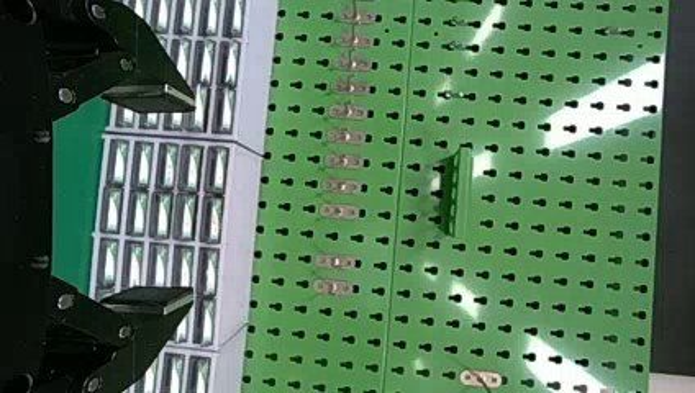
Pixel (640, 279) and pixel (100, 120): which one is nearer to the camera?
Pixel (100, 120).

Pixel (110, 135) and pixel (536, 35): which of them is farther from the lens?
Pixel (536, 35).

what is distance of pixel (500, 285) to the camera
Answer in m.
0.685 m.

